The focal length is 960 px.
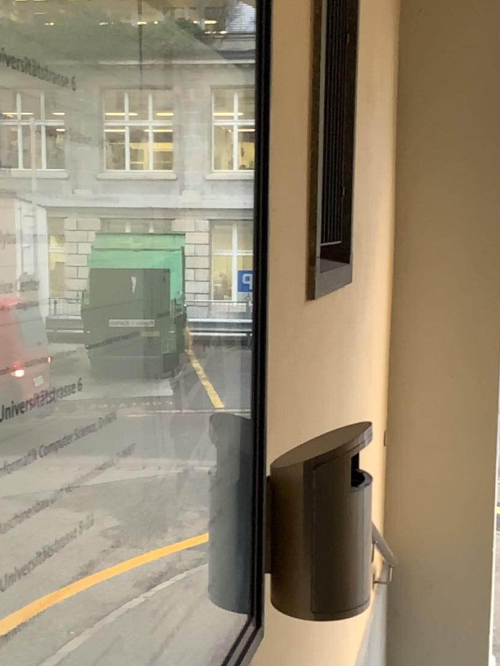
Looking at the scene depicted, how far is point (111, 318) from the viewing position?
0.91 m

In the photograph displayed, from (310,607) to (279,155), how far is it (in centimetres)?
82

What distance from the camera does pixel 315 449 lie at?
1673mm

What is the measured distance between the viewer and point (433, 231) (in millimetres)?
3990

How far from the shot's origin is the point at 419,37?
3923 mm

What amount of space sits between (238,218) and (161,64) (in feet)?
1.16

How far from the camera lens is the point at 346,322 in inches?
109

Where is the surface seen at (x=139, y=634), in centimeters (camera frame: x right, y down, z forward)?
(-12, 32, 101)

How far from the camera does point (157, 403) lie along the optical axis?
104 cm

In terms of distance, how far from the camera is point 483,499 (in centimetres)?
407

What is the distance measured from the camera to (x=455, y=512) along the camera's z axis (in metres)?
4.07

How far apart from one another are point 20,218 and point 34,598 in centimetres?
30

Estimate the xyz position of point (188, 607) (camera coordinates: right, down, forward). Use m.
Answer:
(-0.08, 0.34, 1.19)

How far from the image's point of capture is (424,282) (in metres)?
4.01

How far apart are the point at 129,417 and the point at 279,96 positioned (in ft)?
3.26

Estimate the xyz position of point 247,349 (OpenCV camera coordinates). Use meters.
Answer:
(0.00, 0.02, 1.41)
